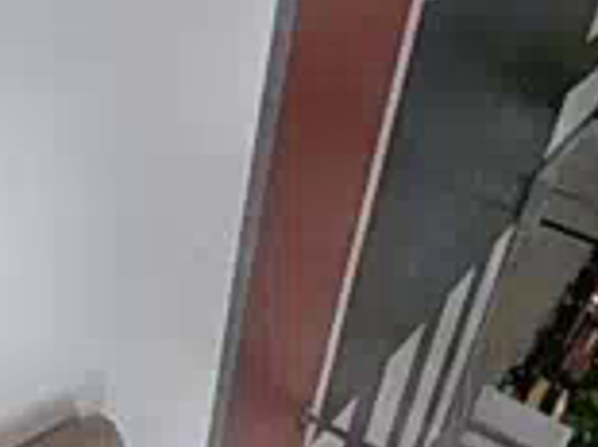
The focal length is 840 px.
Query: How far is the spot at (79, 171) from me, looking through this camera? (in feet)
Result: I'd estimate 1.4 feet.
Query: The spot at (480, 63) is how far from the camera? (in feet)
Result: Close to 13.5 feet.
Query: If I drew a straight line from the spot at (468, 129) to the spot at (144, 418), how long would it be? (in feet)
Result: They're about 13.2 feet apart.
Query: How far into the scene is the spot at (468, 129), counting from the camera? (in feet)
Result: I'd estimate 14.5 feet.
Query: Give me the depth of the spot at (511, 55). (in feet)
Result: 15.1 feet or so.
